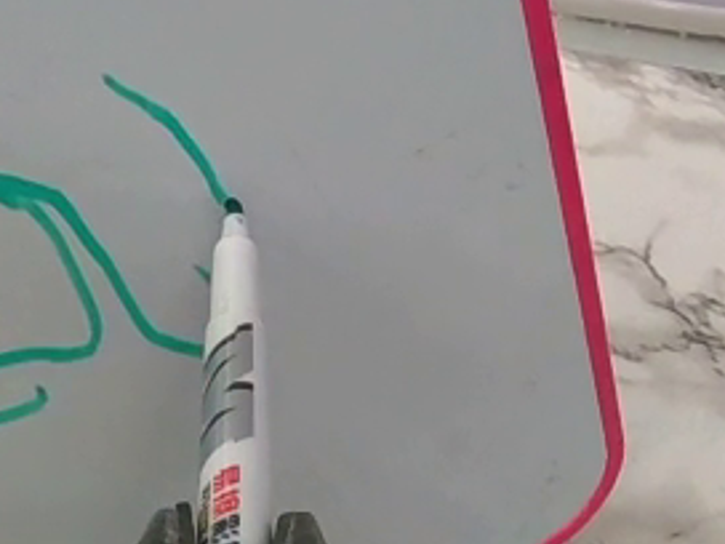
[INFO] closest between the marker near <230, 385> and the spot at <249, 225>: marker near <230, 385>
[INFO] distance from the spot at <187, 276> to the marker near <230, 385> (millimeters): 47
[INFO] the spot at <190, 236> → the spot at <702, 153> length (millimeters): 266
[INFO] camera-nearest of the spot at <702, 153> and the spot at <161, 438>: spot at <161, 438>
